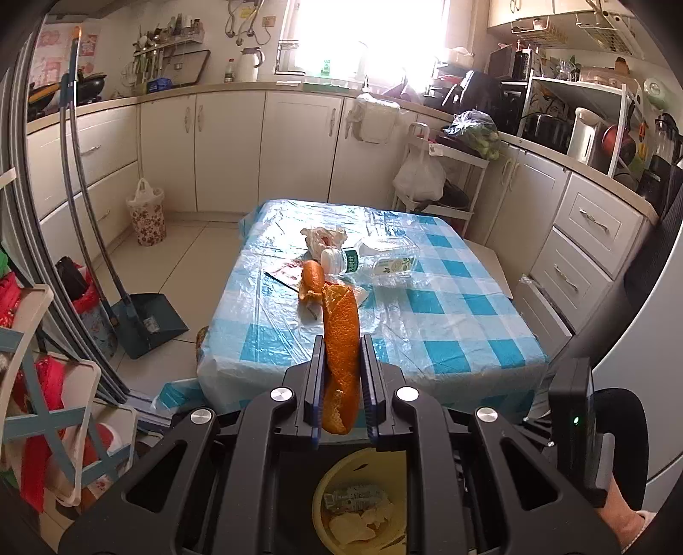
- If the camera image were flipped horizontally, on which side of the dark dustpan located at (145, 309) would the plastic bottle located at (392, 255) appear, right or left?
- left
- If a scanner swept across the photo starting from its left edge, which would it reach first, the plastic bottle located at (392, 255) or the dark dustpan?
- the dark dustpan
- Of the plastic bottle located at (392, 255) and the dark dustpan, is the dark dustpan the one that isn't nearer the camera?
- yes
